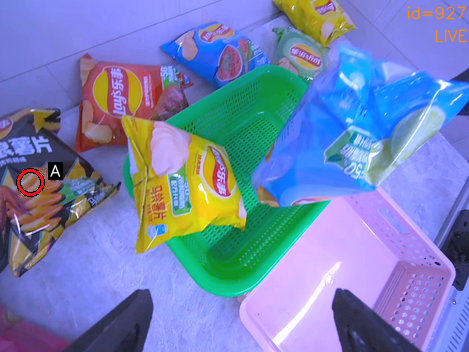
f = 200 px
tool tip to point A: 33.5 centimetres
